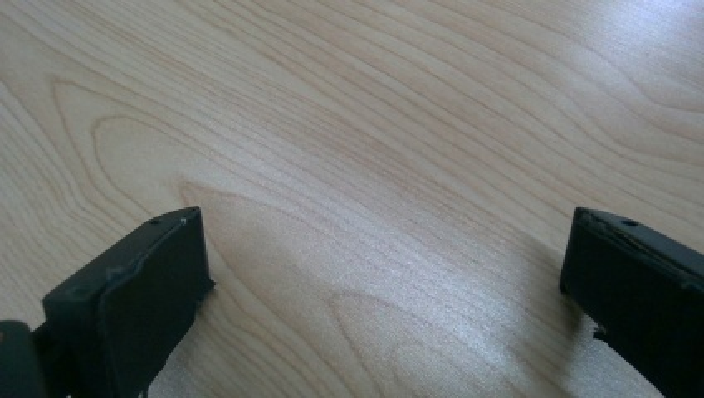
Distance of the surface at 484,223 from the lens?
10.5cm.

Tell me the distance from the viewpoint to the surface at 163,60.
Somewhere near 13.4cm.

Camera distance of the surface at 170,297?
Roughly 6.9cm from the viewpoint.

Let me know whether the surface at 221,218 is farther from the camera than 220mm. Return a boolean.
False

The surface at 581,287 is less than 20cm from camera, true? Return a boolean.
True

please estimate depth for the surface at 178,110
I'd say 12.3cm.

